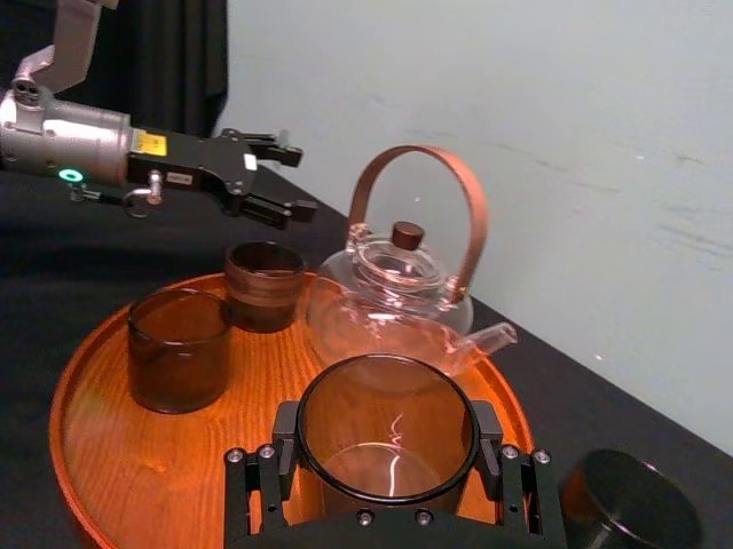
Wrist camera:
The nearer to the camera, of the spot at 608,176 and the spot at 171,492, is the spot at 171,492.
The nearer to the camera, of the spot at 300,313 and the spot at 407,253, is the spot at 407,253.
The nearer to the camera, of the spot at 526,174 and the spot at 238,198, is the spot at 238,198.
